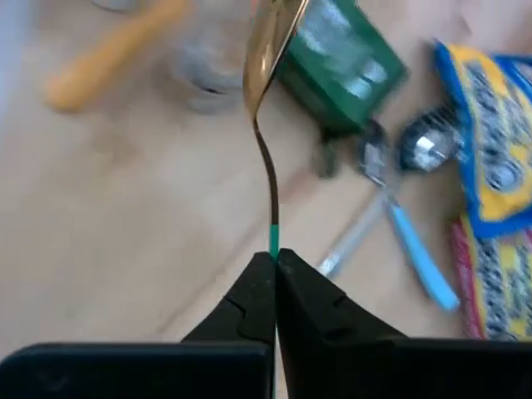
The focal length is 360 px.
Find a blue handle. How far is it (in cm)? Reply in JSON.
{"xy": [439, 289], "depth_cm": 26.5}
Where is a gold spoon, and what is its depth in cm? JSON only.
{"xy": [267, 59], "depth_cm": 11.5}
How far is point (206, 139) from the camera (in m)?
0.221
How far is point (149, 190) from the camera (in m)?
0.210
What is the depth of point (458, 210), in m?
0.284
